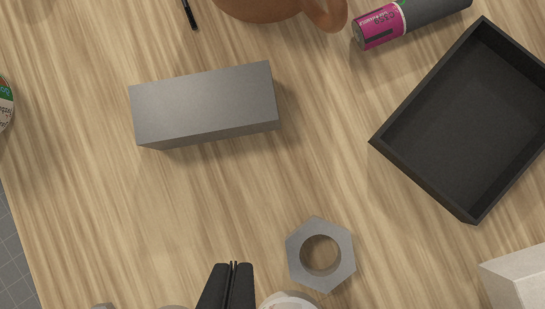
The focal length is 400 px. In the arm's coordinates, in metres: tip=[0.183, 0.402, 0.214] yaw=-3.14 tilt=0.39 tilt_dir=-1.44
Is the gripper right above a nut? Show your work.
Nut: pixel (328, 273)
Where the gripper would land: (266, 228)
Error right in the image ≈ 0.038 m
Error up in the image ≈ -0.025 m
Image right, in the arm's axes = (cos(yaw), sin(yaw)) = (cos(-3.14), sin(-3.14)) = (-1.000, -0.002)
Image up, in the arm's axes = (-sin(yaw), cos(yaw)) = (0.002, -1.000)
Move = error right × image right + error up × image up = 0.038 × (-1.000, -0.002) + (-0.025) × (0.002, -1.000) = (-0.038, 0.025) m
New position = tip + move = (0.183, 0.402) + (-0.038, 0.025) = (0.145, 0.427) m
Length of the move = √((-0.038)² + 0.025²) = 0.045 m
Lined up (within 0.02 m)? 0.045 ≥ 0.02, so no
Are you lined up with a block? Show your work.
Block: pixel (205, 107)
Where the gripper would land: (266, 228)
Error right in the image ≈ -0.029 m
Error up in the image ≈ 0.071 m
Image right, in the arm's axes = (cos(yaw), sin(yaw)) = (cos(-3.14), sin(-3.14)) = (-1.000, -0.002)
Image up, in the arm's axes = (-sin(yaw), cos(yaw)) = (0.002, -1.000)
Move = error right × image right + error up × image up = -0.029 × (-1.000, -0.002) + 0.071 × (0.002, -1.000) = (0.029, -0.071) m
New position = tip + move = (0.183, 0.402) + (0.029, -0.071) = (0.212, 0.331) m
Length of the move = √(0.029² + (-0.071)²) = 0.077 m
Lined up (within 0.02 m)? 0.077 ≥ 0.02, so no
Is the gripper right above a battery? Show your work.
Battery: pixel (401, 19)
Where the gripper would land: (266, 228)
Error right in the image ≈ 0.084 m
Error up in the image ≈ 0.124 m
Image right, in the arm's axes = (cos(yaw), sin(yaw)) = (cos(-3.14), sin(-3.14)) = (-1.000, -0.002)
Image up, in the arm's axes = (-sin(yaw), cos(yaw)) = (0.002, -1.000)
Move = error right × image right + error up × image up = 0.084 × (-1.000, -0.002) + 0.124 × (0.002, -1.000) = (-0.084, -0.124) m
New position = tip + move = (0.183, 0.402) + (-0.084, -0.124) = (0.099, 0.278) m
Length of the move = √((-0.084)² + (-0.124)²) = 0.150 m
Lined up (within 0.02 m)? 0.150 ≥ 0.02, so no
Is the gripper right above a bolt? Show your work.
Bolt: pixel (189, 15)
Where the gripper would land: (266, 228)
Error right in the image ≈ -0.048 m
Error up in the image ≈ 0.139 m
Image right, in the arm's axes = (cos(yaw), sin(yaw)) = (cos(-3.14), sin(-3.14)) = (-1.000, -0.002)
Image up, in the arm's axes = (-sin(yaw), cos(yaw)) = (0.002, -1.000)
Move = error right × image right + error up × image up = -0.048 × (-1.000, -0.002) + 0.139 × (0.002, -1.000) = (0.048, -0.139) m
New position = tip + move = (0.183, 0.402) + (0.048, -0.139) = (0.231, 0.263) m
Length of the move = √(0.048² + (-0.139)²) = 0.147 m
Lined up (within 0.02 m)? 0.147 ≥ 0.02, so no
